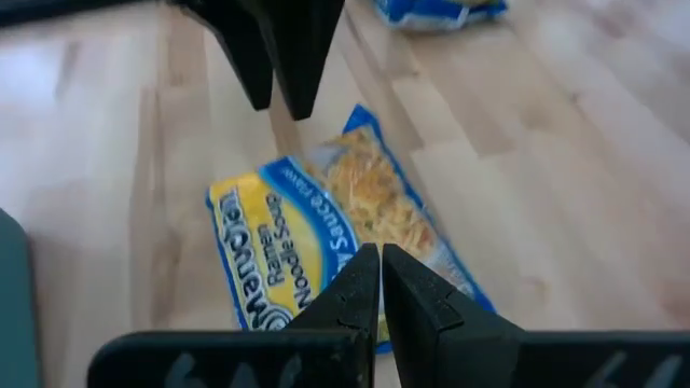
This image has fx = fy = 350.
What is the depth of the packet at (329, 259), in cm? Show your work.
Actual size ≈ 10.5 cm
Edge pixels: (236, 310), (424, 208)
Size in pixels = √((424 − 236)² + (310 − 208)²) = 214 px
Depth = focal length × actual size ÷ size in pixels = 350 × 10.5 ÷ 214 = 17.2 cm
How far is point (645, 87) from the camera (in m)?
0.261
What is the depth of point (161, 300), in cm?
19.5
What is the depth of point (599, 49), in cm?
28.7
